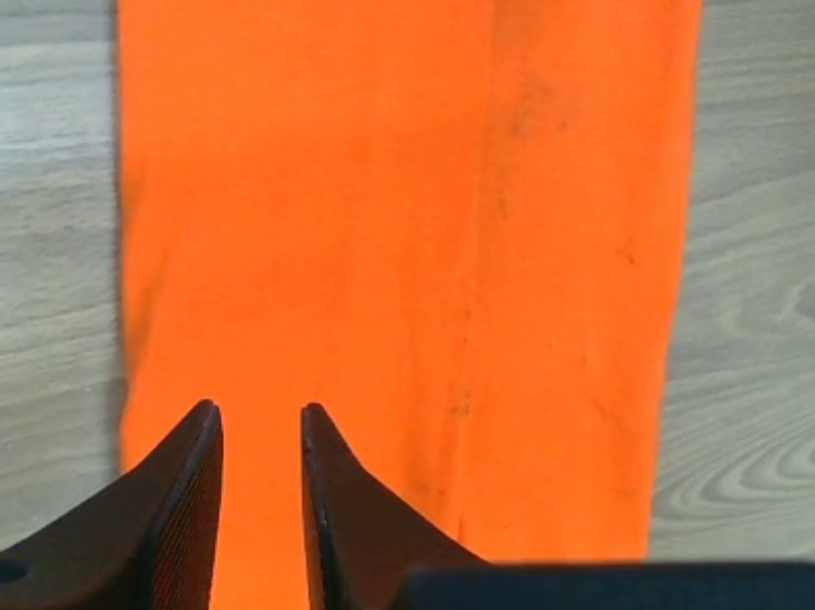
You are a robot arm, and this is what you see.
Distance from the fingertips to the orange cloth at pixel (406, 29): 162 millimeters.
